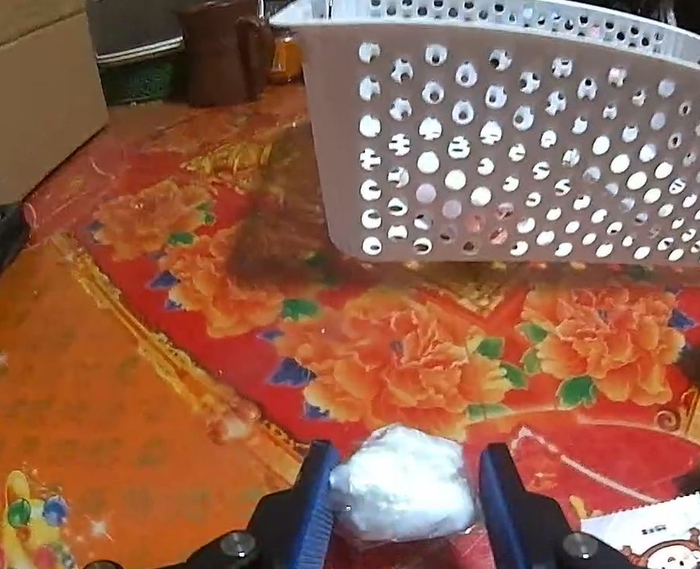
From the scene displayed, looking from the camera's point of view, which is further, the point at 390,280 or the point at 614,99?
the point at 390,280

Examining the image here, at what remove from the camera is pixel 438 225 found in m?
0.203

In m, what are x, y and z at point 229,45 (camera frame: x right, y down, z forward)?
(-0.125, -0.239, 0.420)

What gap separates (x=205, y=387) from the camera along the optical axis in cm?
18.5

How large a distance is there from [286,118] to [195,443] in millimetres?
319

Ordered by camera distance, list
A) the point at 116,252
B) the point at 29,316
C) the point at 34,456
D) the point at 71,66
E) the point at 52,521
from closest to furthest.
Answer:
the point at 52,521
the point at 34,456
the point at 29,316
the point at 116,252
the point at 71,66

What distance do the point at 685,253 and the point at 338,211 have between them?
0.181m

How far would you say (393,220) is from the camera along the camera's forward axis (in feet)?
0.665

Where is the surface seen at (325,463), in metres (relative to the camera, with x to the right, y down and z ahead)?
(-0.006, 0.042, 0.106)

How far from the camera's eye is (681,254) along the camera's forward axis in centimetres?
20.5

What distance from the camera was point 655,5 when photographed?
0.678 m

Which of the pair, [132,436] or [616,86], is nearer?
[616,86]

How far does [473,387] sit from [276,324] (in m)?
0.090

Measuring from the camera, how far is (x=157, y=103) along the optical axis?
495 mm

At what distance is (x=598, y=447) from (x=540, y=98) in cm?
13.2

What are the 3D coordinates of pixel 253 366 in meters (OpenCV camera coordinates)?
(-0.040, 0.033, 0.193)

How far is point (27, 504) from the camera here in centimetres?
14.2

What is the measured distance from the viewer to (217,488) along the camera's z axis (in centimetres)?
15.0

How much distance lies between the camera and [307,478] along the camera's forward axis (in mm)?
97

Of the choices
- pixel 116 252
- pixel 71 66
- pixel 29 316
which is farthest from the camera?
pixel 71 66

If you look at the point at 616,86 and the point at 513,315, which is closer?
the point at 616,86

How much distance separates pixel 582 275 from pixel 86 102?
0.472m

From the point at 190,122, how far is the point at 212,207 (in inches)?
7.30
